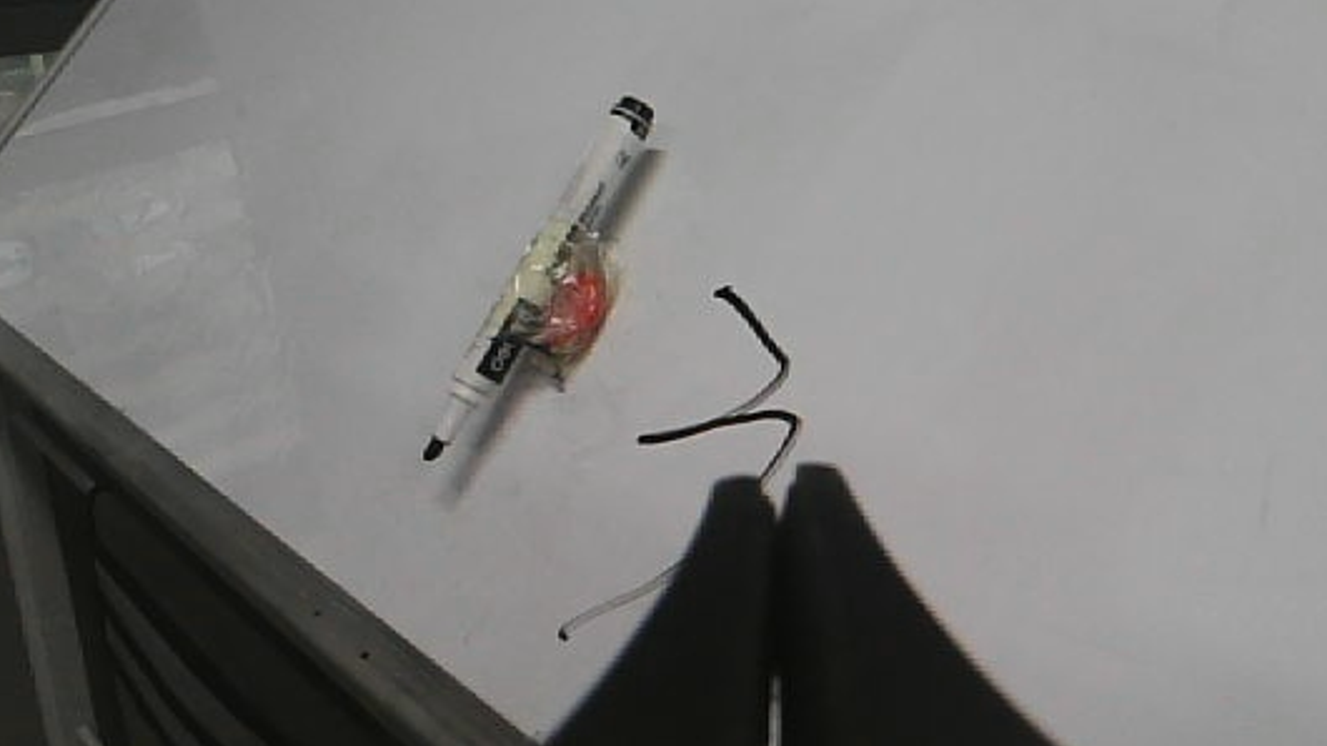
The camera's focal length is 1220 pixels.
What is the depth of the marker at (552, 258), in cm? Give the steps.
Real size ~ 14.2 cm
Edge pixels: (431, 459), (646, 106)
Apparent size = sqrt((646 - 431)**2 + (459 - 106)**2) = 413 px
Distance = focal length * real size / apparent size = 1220 * 14.2 / 413 = 41.9 cm
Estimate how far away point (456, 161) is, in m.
0.52
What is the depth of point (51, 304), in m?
0.67
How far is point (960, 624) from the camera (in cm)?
29.6
